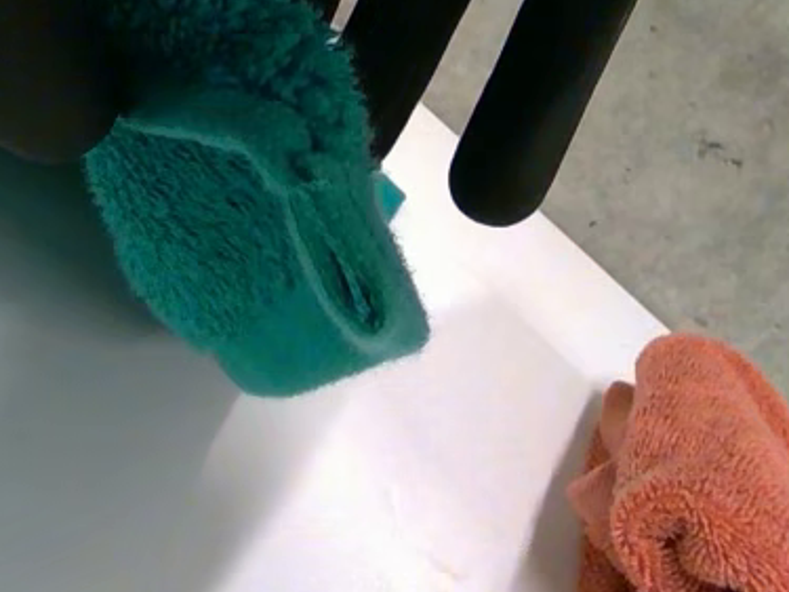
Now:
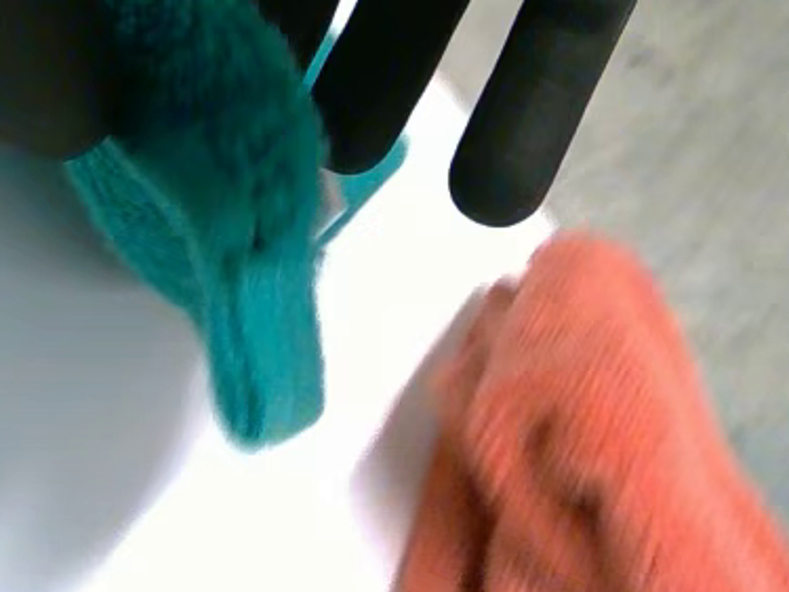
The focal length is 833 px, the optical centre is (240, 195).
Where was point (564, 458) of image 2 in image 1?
[704, 561]
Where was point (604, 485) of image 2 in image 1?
[749, 576]
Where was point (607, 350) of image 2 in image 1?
[725, 454]
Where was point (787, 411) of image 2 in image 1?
out of view
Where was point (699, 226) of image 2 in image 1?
out of view
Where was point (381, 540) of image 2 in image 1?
out of view
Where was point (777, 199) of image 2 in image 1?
out of view
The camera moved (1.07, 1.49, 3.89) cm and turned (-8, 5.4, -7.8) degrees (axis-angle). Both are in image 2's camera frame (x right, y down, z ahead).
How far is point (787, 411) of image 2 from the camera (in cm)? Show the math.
Same point in image 1: out of view, so can't triangulate
Depth by eye ≈ 52.1 cm
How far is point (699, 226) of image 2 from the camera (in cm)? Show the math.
Same point in image 1: out of view, so can't triangulate
Depth by eye ≈ 51.2 cm
